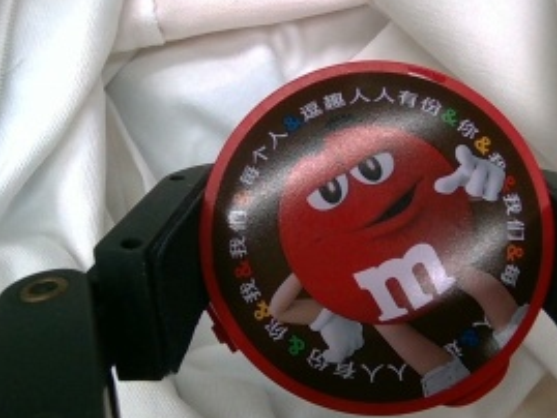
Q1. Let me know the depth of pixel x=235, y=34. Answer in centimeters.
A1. Looks like 19.8cm.

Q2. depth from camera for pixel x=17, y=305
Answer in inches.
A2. Its depth is about 2.8in.

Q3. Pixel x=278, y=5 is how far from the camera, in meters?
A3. I'd say 0.182m.

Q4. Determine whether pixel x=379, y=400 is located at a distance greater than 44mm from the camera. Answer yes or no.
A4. Yes.

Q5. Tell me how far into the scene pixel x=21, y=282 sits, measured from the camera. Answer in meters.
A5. I'd say 0.076m.

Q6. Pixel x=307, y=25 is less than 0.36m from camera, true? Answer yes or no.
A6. Yes.

